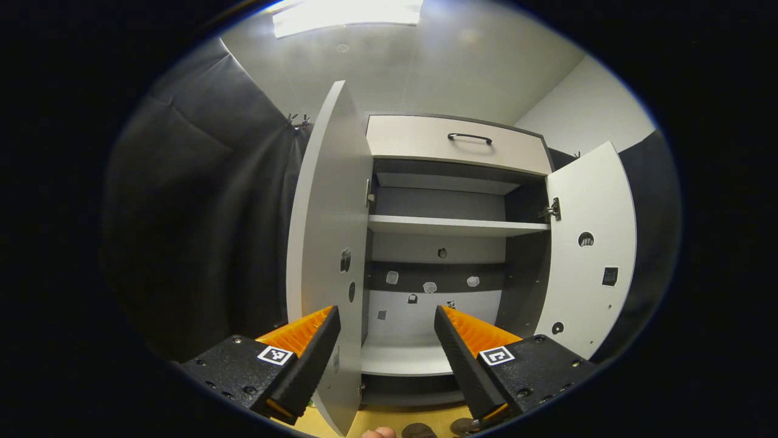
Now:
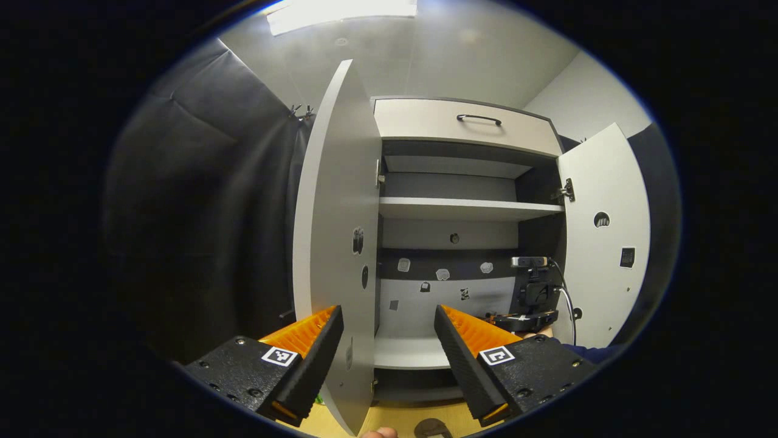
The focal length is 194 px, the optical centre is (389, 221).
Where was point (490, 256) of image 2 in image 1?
[477, 270]
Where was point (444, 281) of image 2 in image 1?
[431, 294]
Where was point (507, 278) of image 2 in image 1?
[493, 291]
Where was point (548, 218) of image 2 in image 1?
[535, 234]
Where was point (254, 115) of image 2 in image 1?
[252, 124]
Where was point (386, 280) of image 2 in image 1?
[374, 291]
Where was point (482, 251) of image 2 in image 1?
[470, 265]
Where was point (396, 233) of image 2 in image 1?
[385, 246]
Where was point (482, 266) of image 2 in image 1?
[469, 280]
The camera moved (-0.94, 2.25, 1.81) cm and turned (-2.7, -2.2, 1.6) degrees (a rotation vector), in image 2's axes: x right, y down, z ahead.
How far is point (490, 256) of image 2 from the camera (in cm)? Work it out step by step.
Same point in image 1: (477, 270)
Lens distortion: too large to triangulate
Depth by eye: about 60.4 cm
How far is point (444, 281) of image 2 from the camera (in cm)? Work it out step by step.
Same point in image 1: (431, 294)
Lens distortion: too large to triangulate
Depth by eye: about 62.2 cm
